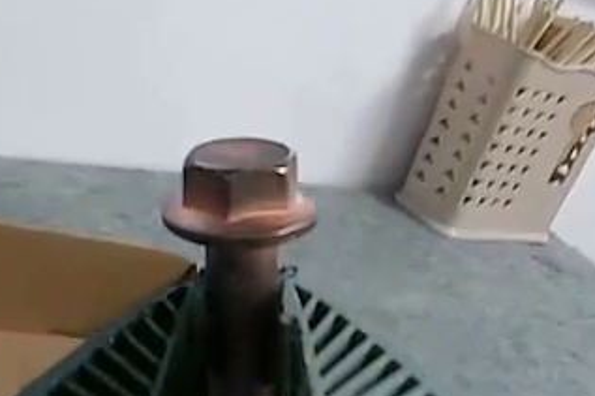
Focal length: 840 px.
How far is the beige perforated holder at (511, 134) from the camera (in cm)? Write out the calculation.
True size ≈ 14.9 cm
Opposite edges: (474, 237), (543, 59)
Apparent size = √((543 − 474)² + (237 − 59)²) = 191 px
Depth = focal length × true size / apparent size = 840 × 14.9 / 191 = 65.5 cm
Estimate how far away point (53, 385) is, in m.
0.10
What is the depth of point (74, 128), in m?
0.52
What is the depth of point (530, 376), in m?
0.50
